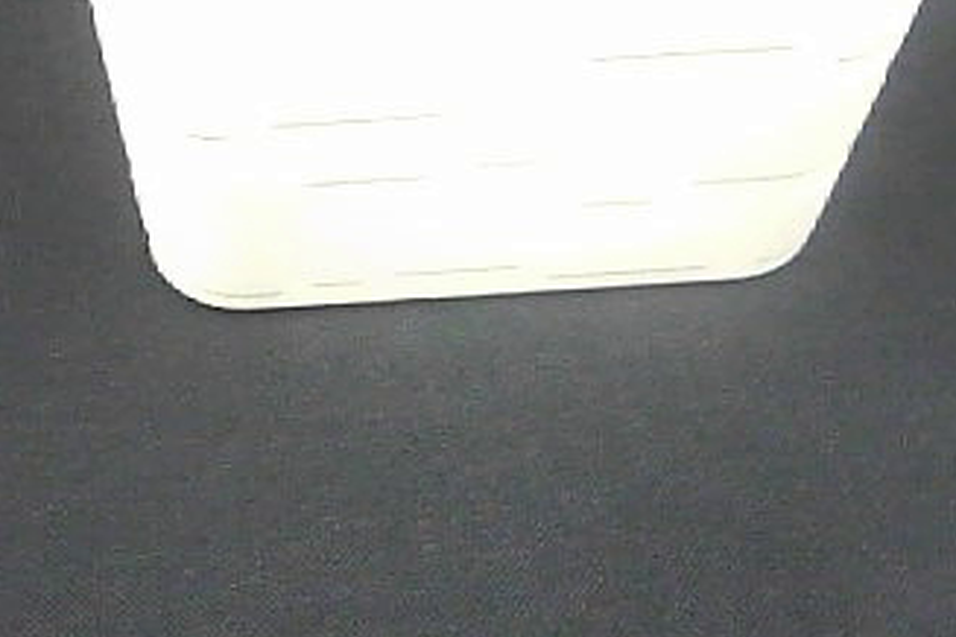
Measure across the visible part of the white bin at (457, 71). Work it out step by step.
Actual size: about 20.7 cm
Opposite edges: (97, 29), (907, 29)
Apparent size = 907 - 97 = 810 px
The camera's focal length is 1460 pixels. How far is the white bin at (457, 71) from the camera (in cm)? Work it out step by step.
Depth = focal length * actual size / apparent size = 1460 * 20.7 / 810 = 37.3 cm
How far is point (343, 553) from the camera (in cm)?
40.3
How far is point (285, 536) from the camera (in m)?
0.41
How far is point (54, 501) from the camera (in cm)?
41.6
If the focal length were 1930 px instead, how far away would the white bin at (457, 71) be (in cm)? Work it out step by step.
Depth = focal length * actual size / apparent size = 1930 * 20.7 / 810 = 49.3 cm
